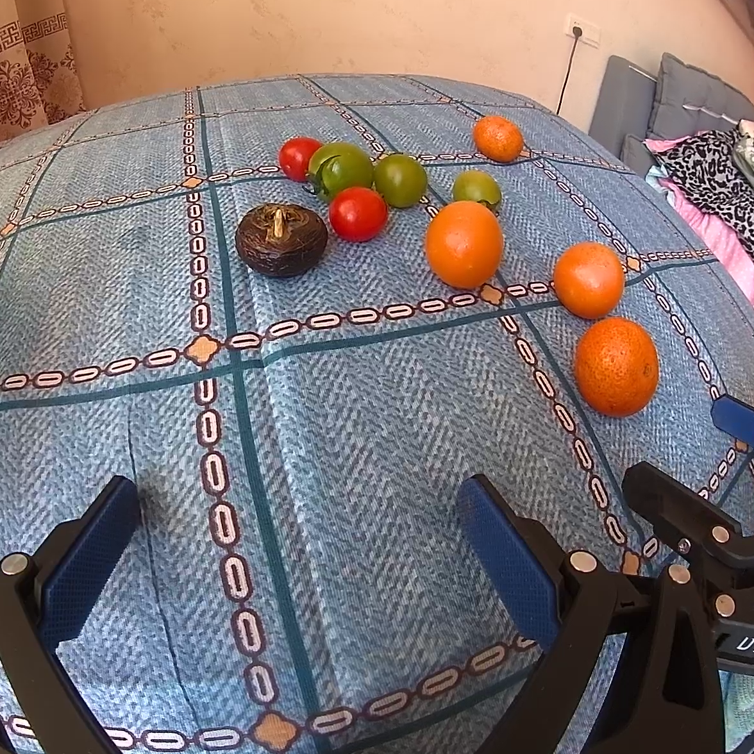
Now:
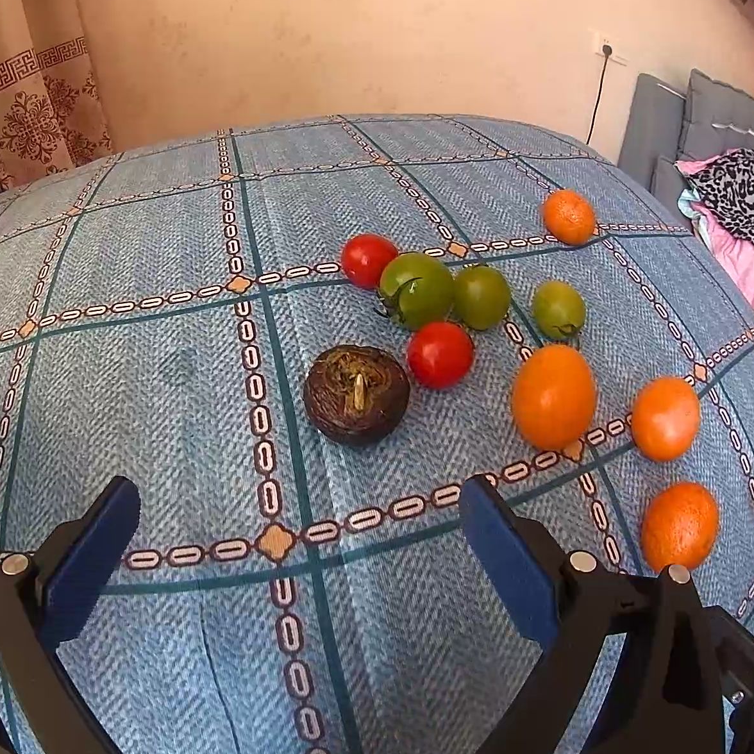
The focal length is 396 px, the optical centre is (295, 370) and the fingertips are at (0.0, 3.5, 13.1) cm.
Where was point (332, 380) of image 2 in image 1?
[257, 220]
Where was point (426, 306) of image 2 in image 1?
[345, 180]
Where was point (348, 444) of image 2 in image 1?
[273, 277]
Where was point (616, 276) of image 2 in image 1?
[544, 186]
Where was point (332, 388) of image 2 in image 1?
[257, 224]
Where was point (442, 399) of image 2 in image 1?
[361, 251]
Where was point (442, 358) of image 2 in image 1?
[356, 211]
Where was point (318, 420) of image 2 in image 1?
[244, 251]
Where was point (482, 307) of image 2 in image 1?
[401, 188]
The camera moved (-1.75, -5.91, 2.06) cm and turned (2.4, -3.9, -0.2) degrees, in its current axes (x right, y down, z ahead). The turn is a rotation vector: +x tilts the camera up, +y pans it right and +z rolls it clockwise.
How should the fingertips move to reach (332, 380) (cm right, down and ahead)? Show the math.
Match in image 1: (257, 220)
Lens distortion: small
With the camera's turn undone = (257, 220) rotated by (-2.4, 3.9, 0.2) degrees = (285, 239)
Parallax in y = 239 - 380 = -141 px
Pixels from centre = 239 - 370 = -131 px
Depth = (focal length * move down - pixels from centre * move ahead) / parallax = (396 * (-5.91) - (-131) * 2.06) / (-141) = (-2340.36 - (-269.86)) / (-141) = -2070.5 / (-141) = 14.7 cm
Right of the camera = (x - centre x) * depth / focal length = (332 - 295) * 14.7 / 396 = 1.4 cm
Down from the camera = (y - centre y) * depth / focal length = (380 - 370) * 14.7 / 396 = 0.4 cm
From the fingertips = (right, down, depth) - fingertips = (1.4, 0.4, 14.7) - (0.0, 3.5, 13.1) = (1.4, -3.1, 1.6) cm
Would the fingertips close on that exact spot? no
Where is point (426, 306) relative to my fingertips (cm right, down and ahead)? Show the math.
Match in image 1: (345, 180)
Lens distortion: too large to triangulate
Estimated depth ~ 15.8 cm
Right of the camera ~ 5.5 cm
Down from the camera ~ -2.7 cm
From the fingertips = (right, down, depth) - fingertips = (5.5, -2.7, 15.8) - (0.0, 3.5, 13.1) = (5.5, -6.2, 2.7) cm
Would the fingertips close on that exact spot? no
